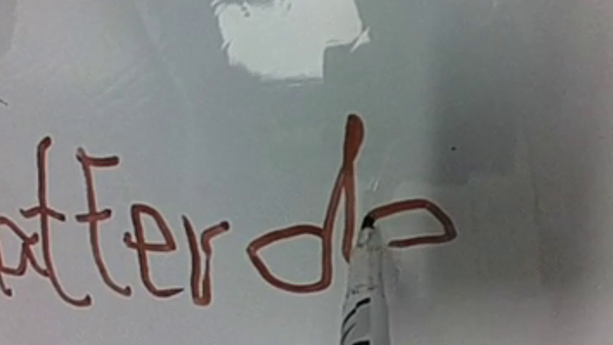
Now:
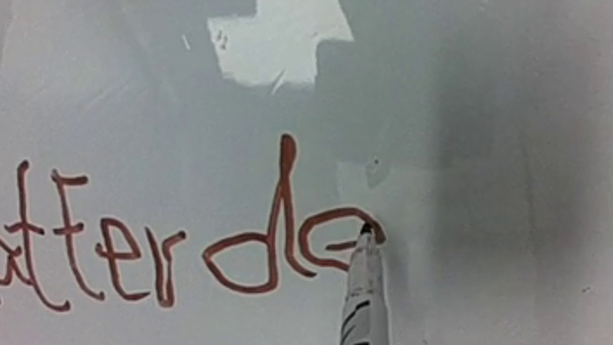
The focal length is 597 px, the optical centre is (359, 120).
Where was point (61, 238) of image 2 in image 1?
[84, 225]
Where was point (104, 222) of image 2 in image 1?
[135, 209]
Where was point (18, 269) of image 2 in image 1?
[33, 258]
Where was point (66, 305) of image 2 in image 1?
[86, 300]
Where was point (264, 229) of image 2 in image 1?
[320, 222]
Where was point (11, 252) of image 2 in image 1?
[26, 239]
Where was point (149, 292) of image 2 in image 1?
[183, 288]
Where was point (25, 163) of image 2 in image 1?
[46, 140]
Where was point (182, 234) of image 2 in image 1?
[225, 225]
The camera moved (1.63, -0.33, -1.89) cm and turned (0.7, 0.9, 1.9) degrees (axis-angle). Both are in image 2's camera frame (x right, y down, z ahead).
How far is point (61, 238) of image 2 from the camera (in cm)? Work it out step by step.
In image 1: (84, 225)
Lens distortion: too large to triangulate
Estimated depth ≈ 18.6 cm
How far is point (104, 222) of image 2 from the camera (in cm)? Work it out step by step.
In image 1: (135, 209)
Lens distortion: too large to triangulate
Estimated depth ≈ 18.2 cm
